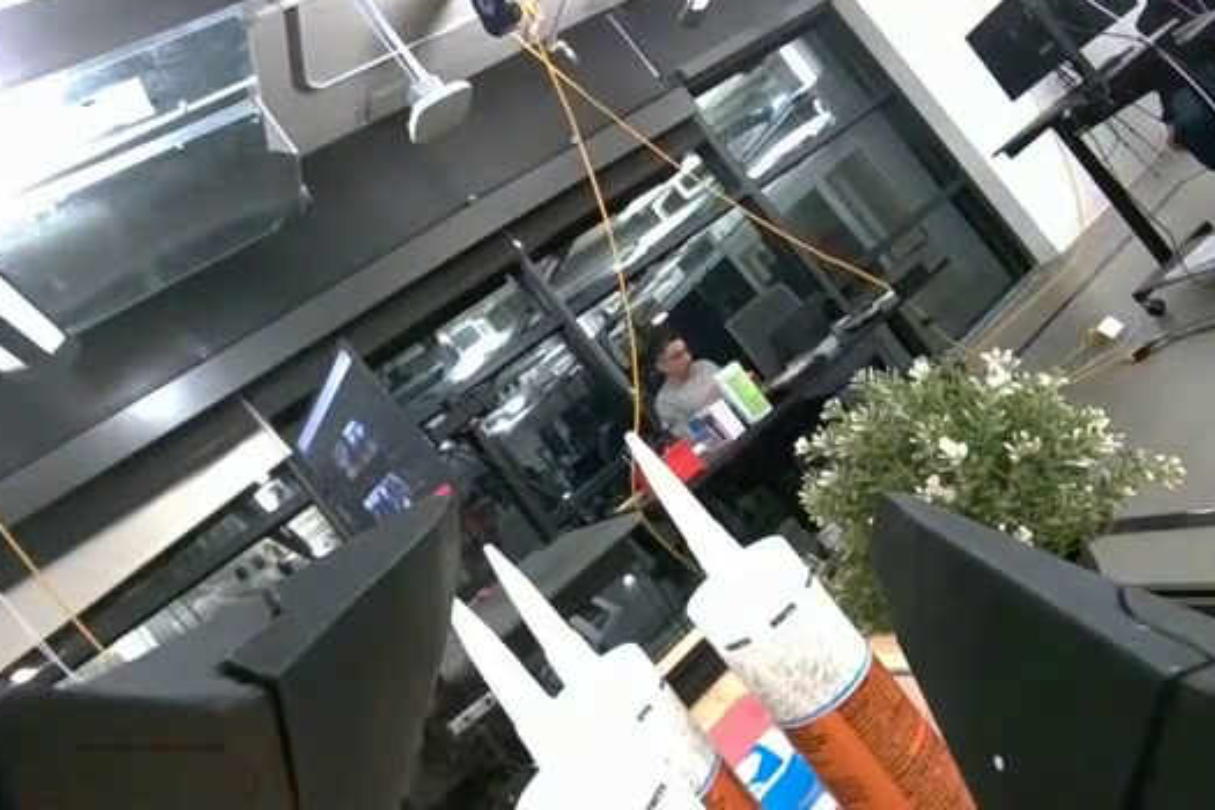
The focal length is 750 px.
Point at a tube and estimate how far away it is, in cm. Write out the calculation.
Position in the image: (776, 628)
Opposite edges: (736, 672), (830, 597)
Size in the image = √((830 - 736)² + (672 - 597)²) = 120 px
Actual size ≈ 4.7 cm
Distance = focal length · actual size / size in the image = 750 · 4.7 / 120 = 29.4 cm
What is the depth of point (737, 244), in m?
3.956
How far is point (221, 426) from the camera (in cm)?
328.6
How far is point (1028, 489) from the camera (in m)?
0.378
